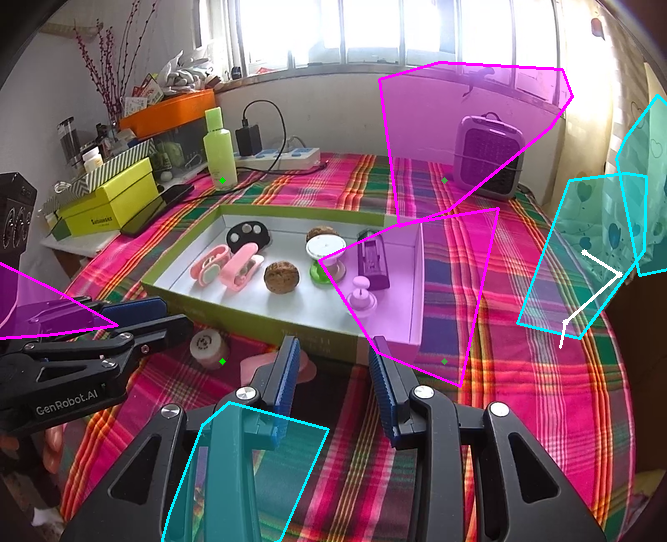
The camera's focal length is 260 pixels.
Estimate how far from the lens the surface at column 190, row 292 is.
I'd say 227 millimetres.
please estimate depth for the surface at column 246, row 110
I'd say 568 millimetres.
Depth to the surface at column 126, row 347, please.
94 millimetres or so.
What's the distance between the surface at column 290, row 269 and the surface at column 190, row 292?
About 108 millimetres, straight-line.
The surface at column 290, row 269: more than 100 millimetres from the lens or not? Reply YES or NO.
YES
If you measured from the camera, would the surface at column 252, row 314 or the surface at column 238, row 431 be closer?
Closer: the surface at column 238, row 431
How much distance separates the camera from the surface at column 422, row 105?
About 469 millimetres from the camera.
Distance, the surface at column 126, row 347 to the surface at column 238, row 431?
I get 83 millimetres.
